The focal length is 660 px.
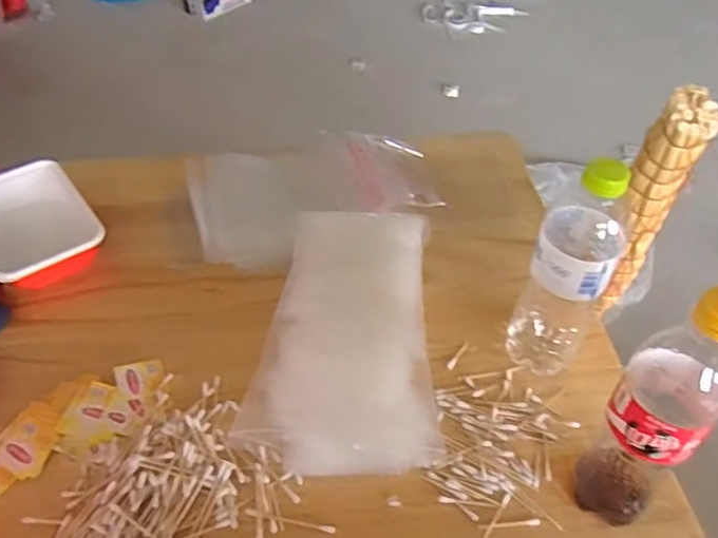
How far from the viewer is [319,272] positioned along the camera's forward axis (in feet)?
2.035

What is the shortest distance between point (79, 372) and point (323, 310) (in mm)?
233

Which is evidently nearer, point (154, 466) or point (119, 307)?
point (154, 466)

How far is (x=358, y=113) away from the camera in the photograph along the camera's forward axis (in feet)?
5.701

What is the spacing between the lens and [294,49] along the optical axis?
1916 millimetres

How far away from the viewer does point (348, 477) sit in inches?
21.47

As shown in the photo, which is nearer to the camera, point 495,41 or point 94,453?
point 94,453

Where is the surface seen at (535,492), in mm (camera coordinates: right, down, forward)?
(145, 183, 544)

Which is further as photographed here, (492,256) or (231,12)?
(231,12)

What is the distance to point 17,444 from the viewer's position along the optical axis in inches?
21.91

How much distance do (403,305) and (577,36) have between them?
1.620 m

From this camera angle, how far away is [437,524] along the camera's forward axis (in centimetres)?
52.6

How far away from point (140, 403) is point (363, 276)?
232mm

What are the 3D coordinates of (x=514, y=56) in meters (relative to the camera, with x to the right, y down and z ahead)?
(0.446, -0.609, 1.897)

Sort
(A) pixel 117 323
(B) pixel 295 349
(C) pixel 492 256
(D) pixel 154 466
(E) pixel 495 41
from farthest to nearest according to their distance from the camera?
(E) pixel 495 41, (C) pixel 492 256, (A) pixel 117 323, (B) pixel 295 349, (D) pixel 154 466

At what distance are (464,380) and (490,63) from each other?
1459 millimetres

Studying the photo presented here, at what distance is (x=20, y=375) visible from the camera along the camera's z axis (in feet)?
2.001

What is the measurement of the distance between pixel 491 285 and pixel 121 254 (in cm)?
39.5

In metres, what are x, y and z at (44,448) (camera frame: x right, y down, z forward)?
(-0.266, 0.153, 0.556)

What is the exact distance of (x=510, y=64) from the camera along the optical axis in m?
1.871

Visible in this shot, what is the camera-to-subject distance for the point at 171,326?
25.60 inches

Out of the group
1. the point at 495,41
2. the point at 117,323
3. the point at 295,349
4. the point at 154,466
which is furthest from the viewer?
the point at 495,41

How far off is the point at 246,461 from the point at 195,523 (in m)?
0.062
